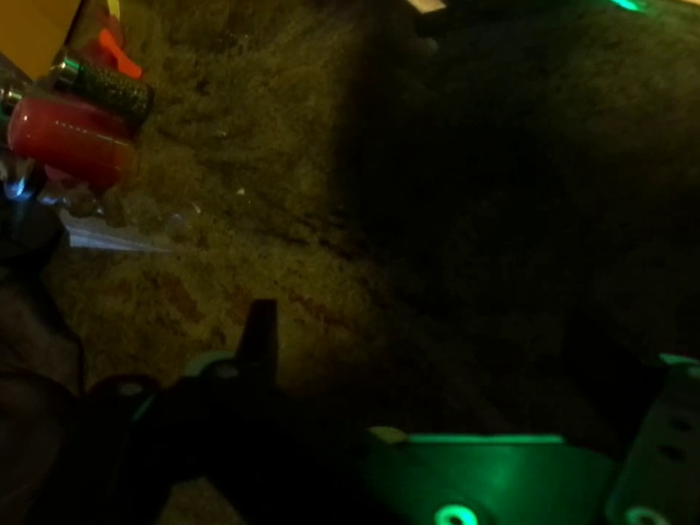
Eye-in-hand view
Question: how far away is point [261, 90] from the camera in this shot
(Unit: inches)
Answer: About 16.2in

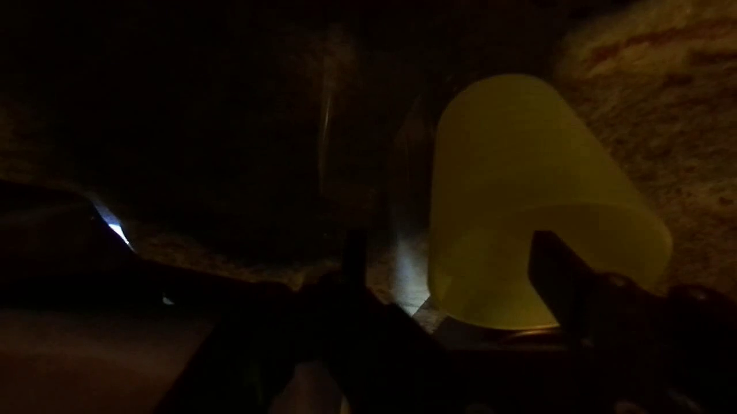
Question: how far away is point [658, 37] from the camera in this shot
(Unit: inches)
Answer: About 6.6in

